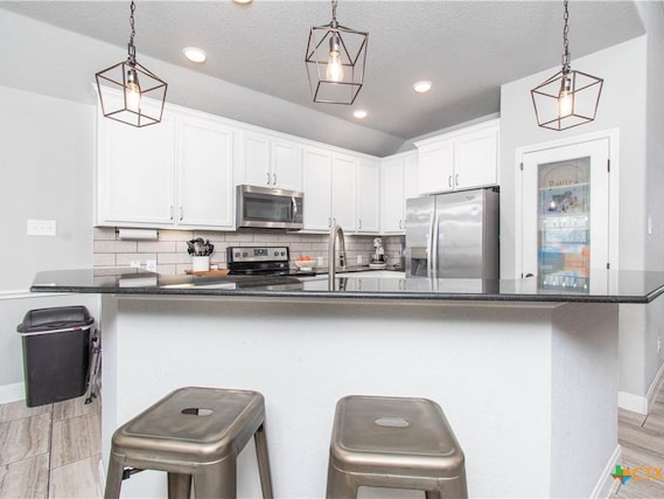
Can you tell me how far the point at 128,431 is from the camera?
937 millimetres

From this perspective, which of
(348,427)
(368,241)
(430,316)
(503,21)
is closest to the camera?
(348,427)

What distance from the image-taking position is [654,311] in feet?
9.06

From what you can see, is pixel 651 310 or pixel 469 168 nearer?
pixel 651 310

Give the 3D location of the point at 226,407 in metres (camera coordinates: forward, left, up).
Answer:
(1.09, 0.32, -0.48)

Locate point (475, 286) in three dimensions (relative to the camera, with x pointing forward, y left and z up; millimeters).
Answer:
(1220, -501, -130)

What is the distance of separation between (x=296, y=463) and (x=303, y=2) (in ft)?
8.30

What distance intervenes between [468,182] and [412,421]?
317 cm

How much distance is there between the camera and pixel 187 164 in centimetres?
330

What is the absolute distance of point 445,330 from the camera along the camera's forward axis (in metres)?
1.26

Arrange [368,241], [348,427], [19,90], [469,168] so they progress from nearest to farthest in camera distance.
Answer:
1. [348,427]
2. [19,90]
3. [469,168]
4. [368,241]

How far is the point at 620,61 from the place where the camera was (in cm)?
259

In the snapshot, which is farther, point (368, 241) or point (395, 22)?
point (368, 241)

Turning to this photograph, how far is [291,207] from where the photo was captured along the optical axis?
3878 mm

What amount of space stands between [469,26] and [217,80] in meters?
2.14

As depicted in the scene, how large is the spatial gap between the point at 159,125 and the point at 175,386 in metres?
2.55

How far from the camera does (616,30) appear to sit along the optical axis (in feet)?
7.98

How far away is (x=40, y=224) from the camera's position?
2.93 meters

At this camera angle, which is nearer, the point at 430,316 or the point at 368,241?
the point at 430,316

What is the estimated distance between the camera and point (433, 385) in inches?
50.2

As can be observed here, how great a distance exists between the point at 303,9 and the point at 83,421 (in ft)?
10.3

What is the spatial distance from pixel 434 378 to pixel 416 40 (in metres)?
2.40

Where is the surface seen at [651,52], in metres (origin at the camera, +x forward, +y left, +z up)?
(2.56, -2.36, 1.46)
